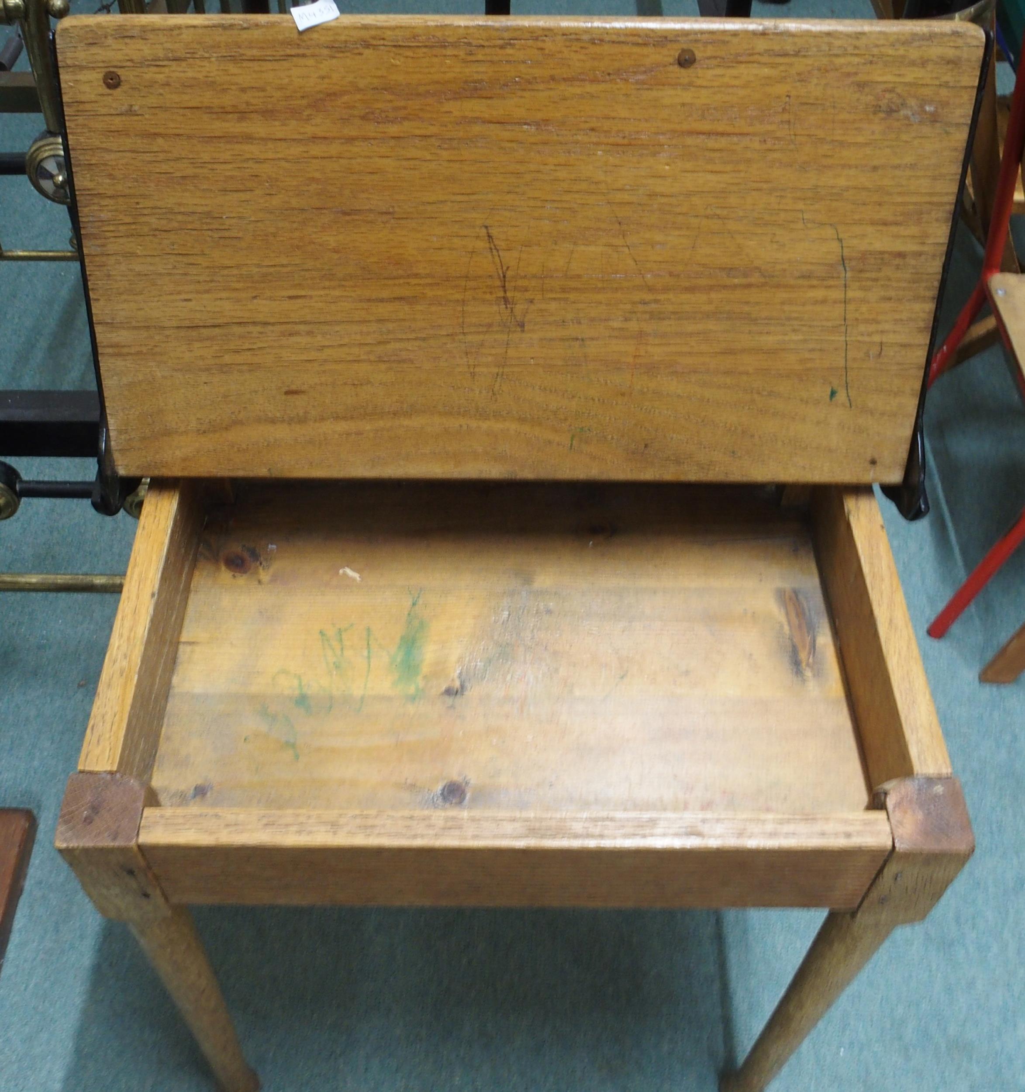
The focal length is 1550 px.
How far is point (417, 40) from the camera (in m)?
0.951
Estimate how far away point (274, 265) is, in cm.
99.9
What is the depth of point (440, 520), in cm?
117.5
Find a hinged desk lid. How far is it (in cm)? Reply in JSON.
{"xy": [516, 245], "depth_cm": 99.7}
